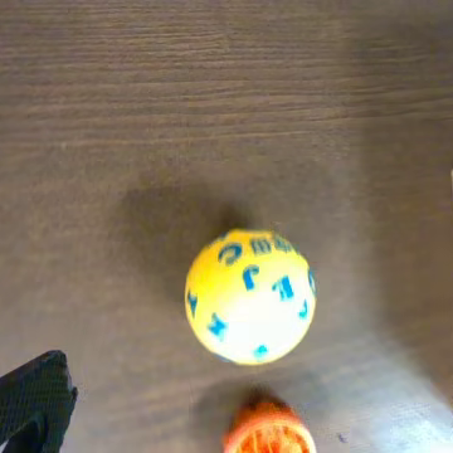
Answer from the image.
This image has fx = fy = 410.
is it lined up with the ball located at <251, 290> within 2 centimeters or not No.
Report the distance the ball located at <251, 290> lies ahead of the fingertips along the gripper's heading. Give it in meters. Approximately 0.080 meters.
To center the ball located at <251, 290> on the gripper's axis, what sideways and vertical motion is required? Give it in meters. 0.009 meters left / 0.033 meters down.
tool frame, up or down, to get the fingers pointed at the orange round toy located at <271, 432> Down.
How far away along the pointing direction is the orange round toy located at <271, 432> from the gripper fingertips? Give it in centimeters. Approximately 8.3 centimeters.
